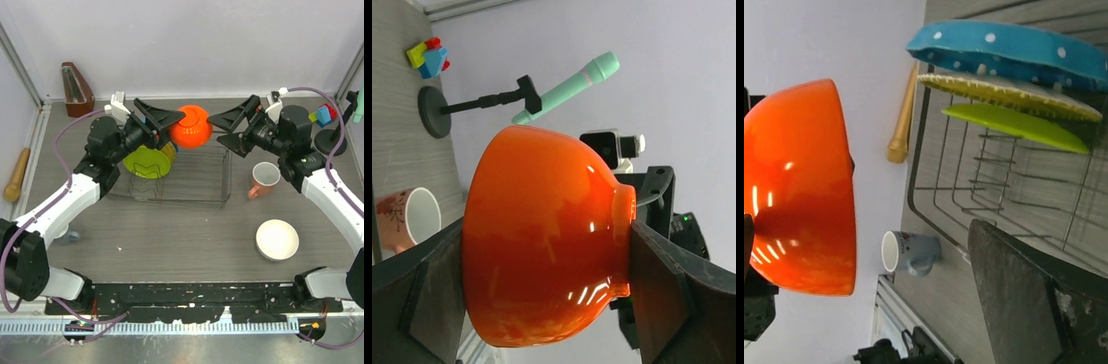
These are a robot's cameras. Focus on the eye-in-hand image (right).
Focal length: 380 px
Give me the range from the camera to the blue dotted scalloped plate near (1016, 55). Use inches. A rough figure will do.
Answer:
Approx. 12in.
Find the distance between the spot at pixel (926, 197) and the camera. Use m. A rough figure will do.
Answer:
Approx. 0.72m.
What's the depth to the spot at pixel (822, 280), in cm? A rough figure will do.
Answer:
Approx. 16cm.
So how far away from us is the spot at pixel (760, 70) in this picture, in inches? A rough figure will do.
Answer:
Approx. 28in.
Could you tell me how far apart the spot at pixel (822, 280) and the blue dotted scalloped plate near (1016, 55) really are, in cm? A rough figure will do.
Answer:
Approx. 22cm.
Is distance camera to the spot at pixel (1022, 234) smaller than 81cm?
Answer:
Yes.
